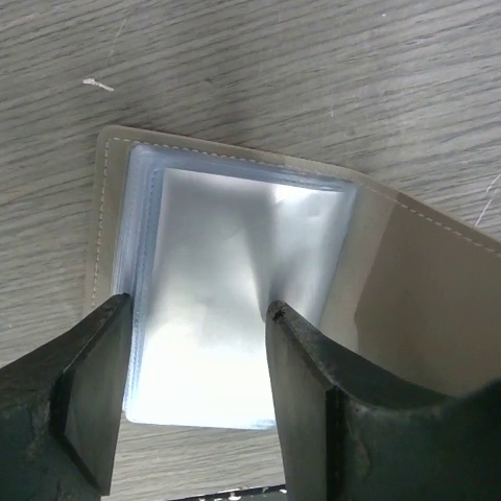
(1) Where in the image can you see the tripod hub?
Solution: I can't find the tripod hub in this picture.
